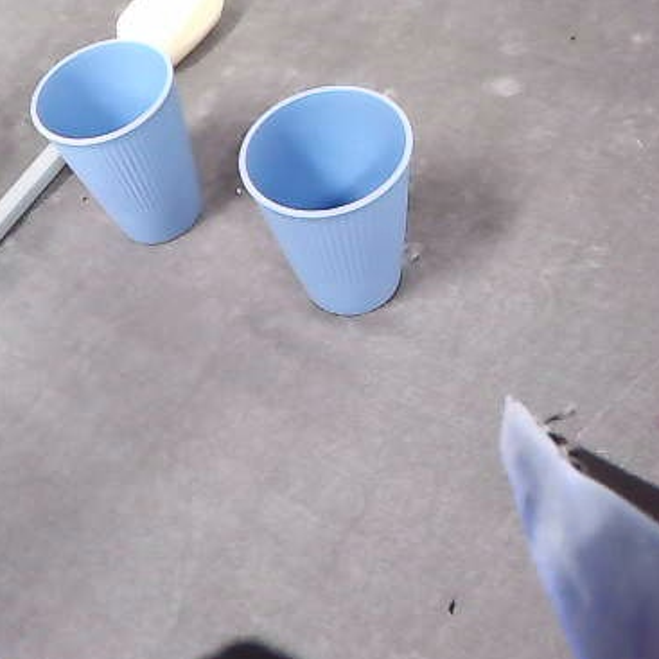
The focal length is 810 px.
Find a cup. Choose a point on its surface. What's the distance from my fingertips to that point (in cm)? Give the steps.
Where the fingertips would meet: pixel (234, 437), depth ≈ 13.4 cm
Cup: pixel (325, 158), depth ≈ 43.4 cm
Ahead = object depth - fingertip depth = 43.4 - 13.4 = 30.0 cm
Right of the fingertips ≈ 4.9 cm
Down from the fingertips ≈ -9.2 cm
Total distance = √(ahead² + right² + down²) = √(30.0² + 4.9² + (-9.2)²) = 31.8 cm
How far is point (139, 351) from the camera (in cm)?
47.7
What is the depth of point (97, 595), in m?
0.06
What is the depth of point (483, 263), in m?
0.45
